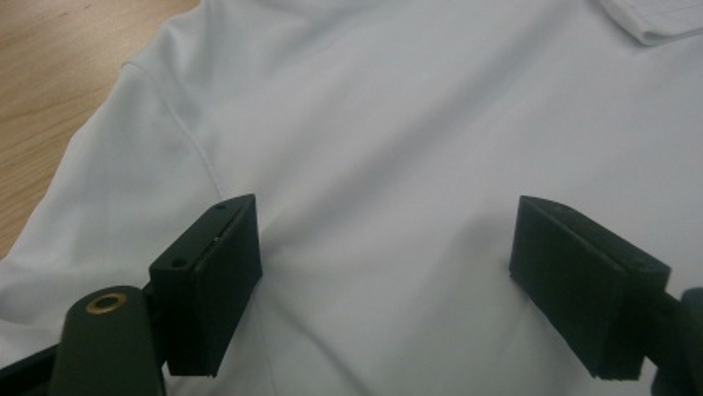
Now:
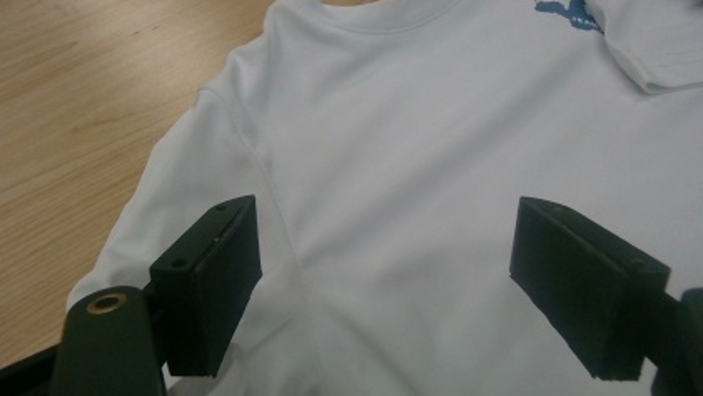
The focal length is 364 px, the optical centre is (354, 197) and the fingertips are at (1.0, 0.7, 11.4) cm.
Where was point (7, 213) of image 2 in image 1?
out of view
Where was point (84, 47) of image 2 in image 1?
[3, 33]
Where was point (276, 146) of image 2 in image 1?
[221, 127]
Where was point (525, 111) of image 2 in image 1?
[507, 73]
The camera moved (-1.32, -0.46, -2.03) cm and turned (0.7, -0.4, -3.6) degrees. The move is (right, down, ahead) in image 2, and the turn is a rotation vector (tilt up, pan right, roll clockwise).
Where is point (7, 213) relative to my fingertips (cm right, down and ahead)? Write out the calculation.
Match in image 1: out of view, so can't triangulate
Estimated depth: about 13.5 cm
Right of the camera = (x - centre x) * depth / focal length = (7 - 354) * 13.5 / 364 = -12.9 cm
Down from the camera = (y - centre y) * depth / focal length = (213 - 197) * 13.5 / 364 = 0.6 cm
Offset = (right, down, depth) - fingertips = (-12.9, 0.6, 13.5) - (1.0, 0.7, 11.4) = (-13.9, -0.1, 2.1) cm
Would the fingertips close on that exact spot? no
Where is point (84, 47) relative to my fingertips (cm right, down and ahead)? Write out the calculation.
Match in image 1: (3, 33)
Lens distortion: small
Without the rotation = (3, 33) rotated by (-0.7, 0.4, 3.6) degrees = (21, 18)
Shift in x = 21 - 84 = -63 px
Pixels from centre = 21 - 354 = -333 px
Depth = (focal length * move right - pixels from centre * move ahead) / shift = (364 * (-1.32) - (-333) * (-2.03)) / (-63) = (-480.48 - 675.99) / (-63) = -1156.47 / (-63) = 18.4 cm
Right of the camera: about -13.8 cm
Down from the camera: about -7.7 cm
Offset = (right, down, depth) - fingertips = (-13.8, -7.7, 18.4) - (1.0, 0.7, 11.4) = (-14.8, -8.4, 7.0) cm
Would the fingertips close on that exact spot? no
